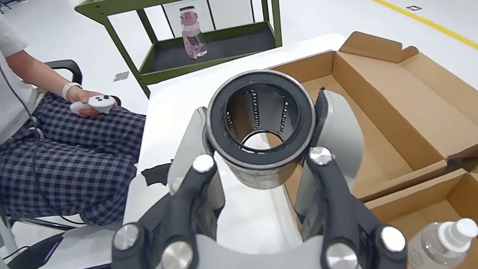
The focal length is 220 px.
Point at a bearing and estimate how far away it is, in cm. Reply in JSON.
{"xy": [263, 168], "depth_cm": 9.7}
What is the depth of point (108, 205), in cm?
52.8
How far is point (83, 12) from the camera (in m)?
0.705
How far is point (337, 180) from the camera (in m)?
0.081
